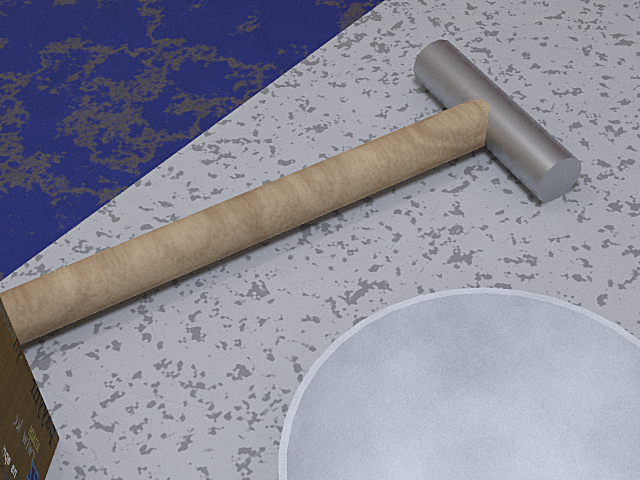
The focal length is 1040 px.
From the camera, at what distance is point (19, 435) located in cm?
38.7

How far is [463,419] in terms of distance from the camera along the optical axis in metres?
0.423

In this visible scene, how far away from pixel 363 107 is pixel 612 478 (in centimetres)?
25.0

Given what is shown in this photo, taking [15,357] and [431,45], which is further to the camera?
[431,45]

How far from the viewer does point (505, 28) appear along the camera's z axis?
1.994ft

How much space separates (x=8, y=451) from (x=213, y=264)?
5.72 inches

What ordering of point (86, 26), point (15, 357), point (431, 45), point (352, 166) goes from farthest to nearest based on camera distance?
point (86, 26) → point (431, 45) → point (352, 166) → point (15, 357)

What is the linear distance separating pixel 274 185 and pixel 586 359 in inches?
6.54

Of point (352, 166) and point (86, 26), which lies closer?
point (352, 166)

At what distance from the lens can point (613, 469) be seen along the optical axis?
1.309ft

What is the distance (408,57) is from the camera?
0.593 metres

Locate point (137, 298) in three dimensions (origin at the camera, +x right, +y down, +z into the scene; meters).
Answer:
(-0.084, 0.027, 0.479)

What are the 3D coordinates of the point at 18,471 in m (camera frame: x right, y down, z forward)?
(-0.113, 0.087, 0.389)

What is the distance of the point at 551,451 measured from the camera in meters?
0.411

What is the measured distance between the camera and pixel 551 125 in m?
0.549

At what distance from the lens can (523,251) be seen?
19.26 inches

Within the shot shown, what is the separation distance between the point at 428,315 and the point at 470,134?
131 millimetres

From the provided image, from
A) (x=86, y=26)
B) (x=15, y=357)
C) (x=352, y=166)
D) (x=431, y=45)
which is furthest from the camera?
(x=86, y=26)

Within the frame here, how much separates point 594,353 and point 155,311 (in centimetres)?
19.5

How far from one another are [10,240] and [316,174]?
1.150 metres

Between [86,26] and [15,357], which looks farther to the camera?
[86,26]

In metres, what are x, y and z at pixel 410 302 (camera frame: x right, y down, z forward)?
(0.037, 0.025, 0.418)

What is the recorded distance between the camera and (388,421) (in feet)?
1.367
